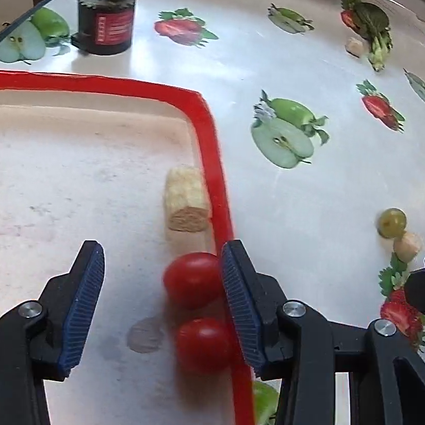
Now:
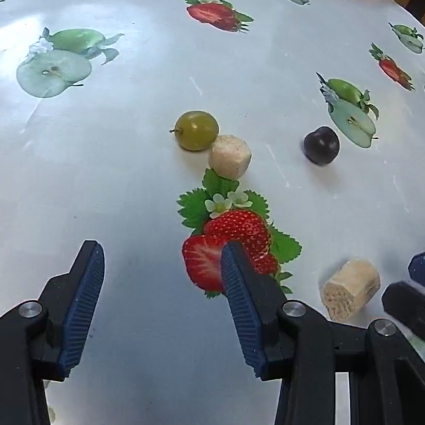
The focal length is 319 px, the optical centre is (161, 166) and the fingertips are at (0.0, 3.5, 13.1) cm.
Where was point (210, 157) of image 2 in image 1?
[396, 244]
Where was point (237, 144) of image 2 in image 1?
[416, 238]
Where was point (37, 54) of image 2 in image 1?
[264, 119]
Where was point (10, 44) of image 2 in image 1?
[232, 97]
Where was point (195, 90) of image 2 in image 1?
[382, 184]
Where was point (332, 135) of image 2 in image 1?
out of view
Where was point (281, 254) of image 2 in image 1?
[424, 319]
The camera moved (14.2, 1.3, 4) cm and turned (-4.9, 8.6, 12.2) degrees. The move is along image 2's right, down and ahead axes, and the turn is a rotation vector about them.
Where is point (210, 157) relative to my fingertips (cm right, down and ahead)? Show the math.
Match in image 1: (396, 244)
Lens distortion: too large to triangulate
Estimated depth ≈ 19.8 cm
Right of the camera = (x − centre x) × depth / focal length = (210 − 161) × 19.8 / 319 = 3.0 cm
Down from the camera = (y − centre y) × depth / focal length = (157 − 166) × 19.8 / 319 = -0.6 cm
Offset = (right, down, depth) − fingertips = (3.0, -0.6, 19.8) − (0.0, 3.5, 13.1) = (3.0, -4.1, 6.7) cm
Is that point where the fingertips would close? no
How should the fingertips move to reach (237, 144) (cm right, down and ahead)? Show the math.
Match in image 1: (416, 238)
Lens distortion: too large to triangulate
Estimated depth ≈ 19.4 cm
Right of the camera = (x − centre x) × depth / focal length = (237 − 161) × 19.4 / 319 = 4.6 cm
Down from the camera = (y − centre y) × depth / focal length = (144 − 166) × 19.4 / 319 = -1.3 cm
Offset = (right, down, depth) − fingertips = (4.6, -1.3, 19.4) − (0.0, 3.5, 13.1) = (4.6, -4.8, 6.3) cm
Is that point where the fingertips would close? no
